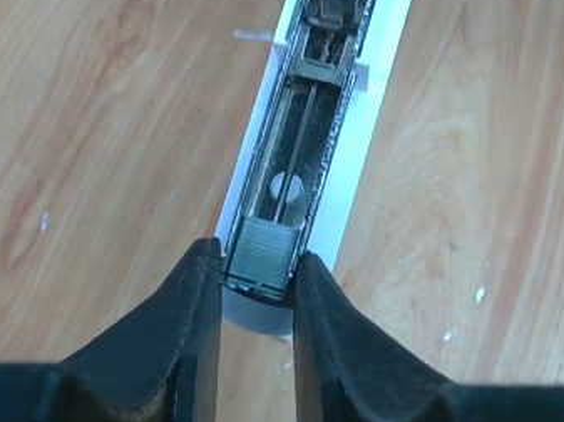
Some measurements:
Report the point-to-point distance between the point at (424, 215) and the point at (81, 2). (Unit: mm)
237 mm
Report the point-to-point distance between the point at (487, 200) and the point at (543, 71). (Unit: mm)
88 mm
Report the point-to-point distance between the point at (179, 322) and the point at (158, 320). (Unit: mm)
4 mm
